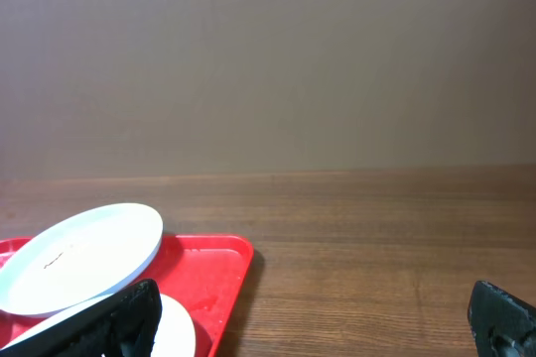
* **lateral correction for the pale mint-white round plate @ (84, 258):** Left
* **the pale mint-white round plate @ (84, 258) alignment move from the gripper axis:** Left: 299 mm, down: 195 mm
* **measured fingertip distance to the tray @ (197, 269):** 337 mm
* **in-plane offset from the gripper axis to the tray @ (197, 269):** Left: 145 mm, down: 193 mm
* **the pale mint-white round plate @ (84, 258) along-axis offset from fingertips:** 257 mm
